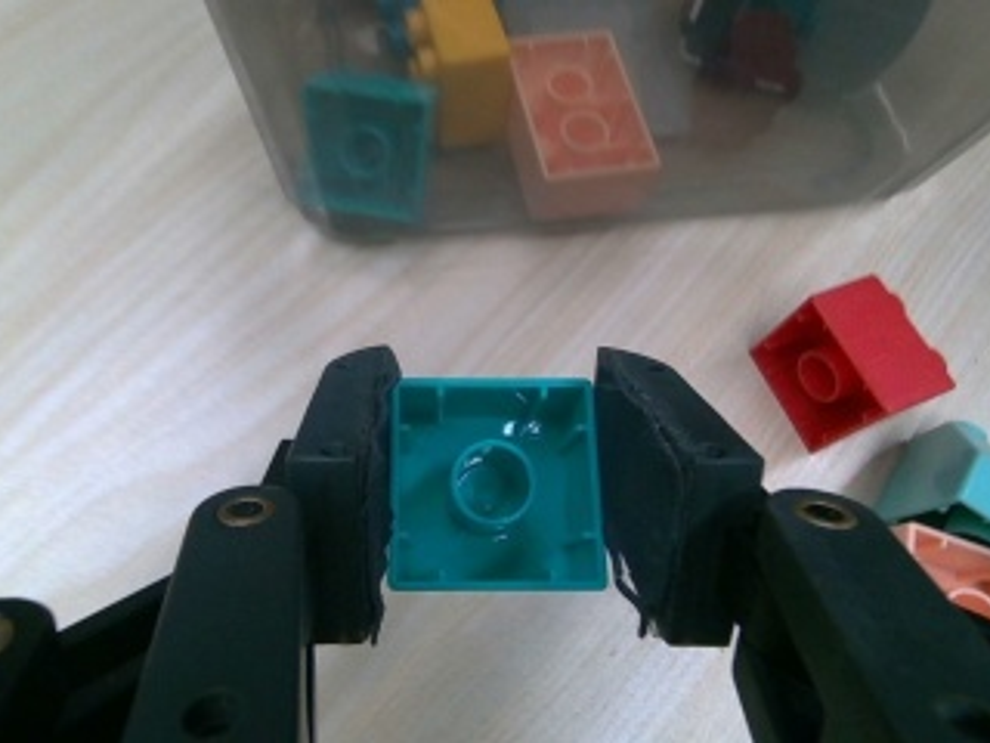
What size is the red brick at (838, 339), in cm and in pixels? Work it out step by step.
Physical size ≈ 3.1 cm
Edges: (816, 295), (878, 419)
Size in the image = √((878 - 816)² + (419 - 295)²) = 139 px
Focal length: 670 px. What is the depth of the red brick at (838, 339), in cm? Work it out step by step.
Distance from the camera = focal length × physical size / size in the image = 670 × 3.1 / 139 = 14.9 cm
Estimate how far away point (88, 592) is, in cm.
15.6
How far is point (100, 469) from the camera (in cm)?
16.7
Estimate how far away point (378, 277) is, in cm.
19.1
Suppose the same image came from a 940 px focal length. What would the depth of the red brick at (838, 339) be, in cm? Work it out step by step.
Distance from the camera = focal length × physical size / size in the image = 940 × 3.1 / 139 = 21.0 cm
